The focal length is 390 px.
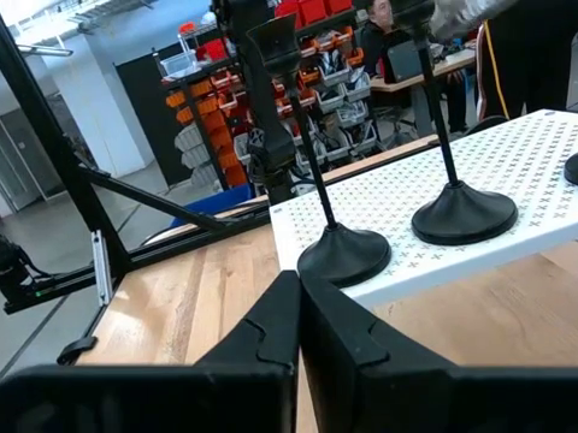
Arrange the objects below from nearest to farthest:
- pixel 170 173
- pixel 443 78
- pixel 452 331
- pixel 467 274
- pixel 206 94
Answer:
pixel 467 274 → pixel 452 331 → pixel 443 78 → pixel 206 94 → pixel 170 173

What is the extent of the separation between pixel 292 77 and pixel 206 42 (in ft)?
9.234

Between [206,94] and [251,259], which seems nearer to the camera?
[251,259]

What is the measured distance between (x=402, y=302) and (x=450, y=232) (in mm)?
198

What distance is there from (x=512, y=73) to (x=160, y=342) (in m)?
2.153

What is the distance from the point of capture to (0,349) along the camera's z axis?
2.411m

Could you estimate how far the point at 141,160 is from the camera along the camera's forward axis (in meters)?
5.118

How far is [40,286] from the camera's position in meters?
0.786

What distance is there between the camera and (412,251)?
276mm

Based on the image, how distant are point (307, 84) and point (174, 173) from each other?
2.919 m

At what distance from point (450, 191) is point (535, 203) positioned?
0.192 ft

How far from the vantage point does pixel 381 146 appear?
244.3cm

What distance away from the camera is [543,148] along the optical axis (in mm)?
358

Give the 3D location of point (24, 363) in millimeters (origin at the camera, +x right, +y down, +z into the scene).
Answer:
(-1554, 868, 2146)

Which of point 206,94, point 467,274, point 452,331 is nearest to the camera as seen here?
point 467,274

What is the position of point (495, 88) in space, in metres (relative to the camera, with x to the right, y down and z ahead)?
(1.020, -0.637, 2.024)

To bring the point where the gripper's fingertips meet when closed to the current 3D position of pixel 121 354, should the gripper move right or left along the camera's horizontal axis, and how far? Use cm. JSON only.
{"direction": "left", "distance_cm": 23.4}

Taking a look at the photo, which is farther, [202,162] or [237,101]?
[202,162]

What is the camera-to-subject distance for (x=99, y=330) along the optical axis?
59.8 centimetres

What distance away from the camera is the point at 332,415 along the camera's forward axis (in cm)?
7.3

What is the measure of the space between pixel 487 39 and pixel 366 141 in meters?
0.777

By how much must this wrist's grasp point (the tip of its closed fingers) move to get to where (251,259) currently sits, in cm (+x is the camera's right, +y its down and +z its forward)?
(-6.7, 5.3, 54.8)

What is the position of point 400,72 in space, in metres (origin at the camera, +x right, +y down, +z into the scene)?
(0.606, -0.792, 2.204)

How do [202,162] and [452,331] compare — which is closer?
[452,331]

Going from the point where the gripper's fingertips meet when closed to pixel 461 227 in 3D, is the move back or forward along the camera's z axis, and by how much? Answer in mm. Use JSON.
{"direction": "forward", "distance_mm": 155}

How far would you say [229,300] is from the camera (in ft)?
1.835

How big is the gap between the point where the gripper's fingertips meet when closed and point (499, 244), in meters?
0.192
